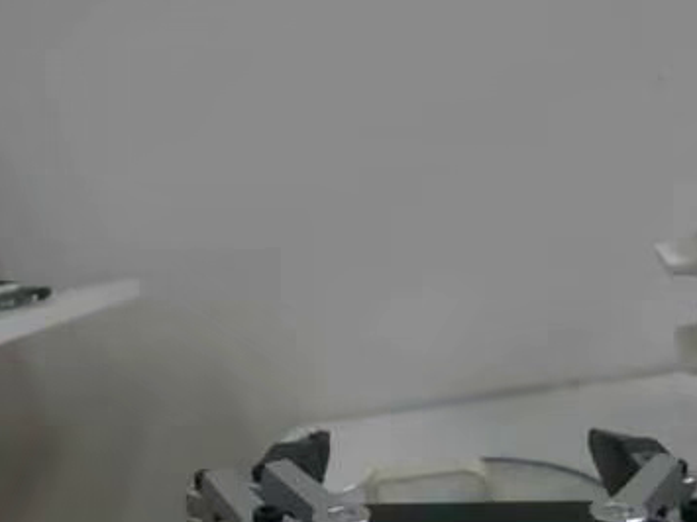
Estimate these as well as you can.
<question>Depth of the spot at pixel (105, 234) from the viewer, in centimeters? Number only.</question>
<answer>82.7</answer>
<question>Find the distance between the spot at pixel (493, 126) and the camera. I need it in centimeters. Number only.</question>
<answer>70.8</answer>
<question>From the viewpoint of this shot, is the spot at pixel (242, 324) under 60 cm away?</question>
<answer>No.</answer>
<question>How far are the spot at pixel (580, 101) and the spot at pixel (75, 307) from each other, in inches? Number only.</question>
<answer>21.2</answer>
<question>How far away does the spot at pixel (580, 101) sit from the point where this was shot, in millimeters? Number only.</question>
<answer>684</answer>
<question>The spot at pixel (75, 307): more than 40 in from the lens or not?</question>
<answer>No.</answer>
